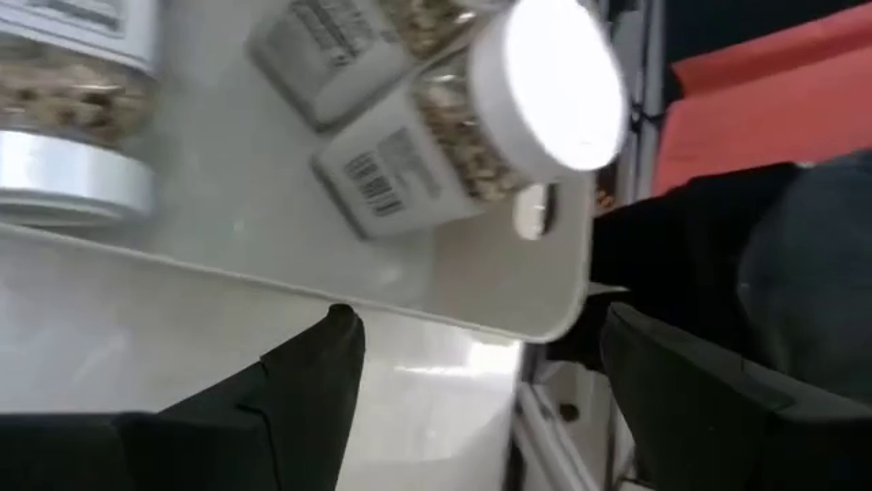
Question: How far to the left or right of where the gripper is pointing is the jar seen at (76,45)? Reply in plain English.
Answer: The off-center distance of the jar seen at (76,45) from the gripper centerline is 120 millimetres to the left.

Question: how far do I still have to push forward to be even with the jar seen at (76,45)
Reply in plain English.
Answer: The approach depth from the fingertips to the jar seen at (76,45) is about 48 millimetres.

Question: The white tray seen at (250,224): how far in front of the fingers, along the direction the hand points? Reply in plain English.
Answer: The approach-axis offset between the TCP and the white tray is 62 millimetres.

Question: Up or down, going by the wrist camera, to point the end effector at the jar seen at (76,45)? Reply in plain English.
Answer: From the wrist cam's viewpoint, getting the tool on the jar seen at (76,45) means going up.

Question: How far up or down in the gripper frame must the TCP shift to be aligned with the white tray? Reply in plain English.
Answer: In the gripper's own frame, the white tray's up/down displacement from the approach line is 8 millimetres up.

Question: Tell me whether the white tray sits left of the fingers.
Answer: yes

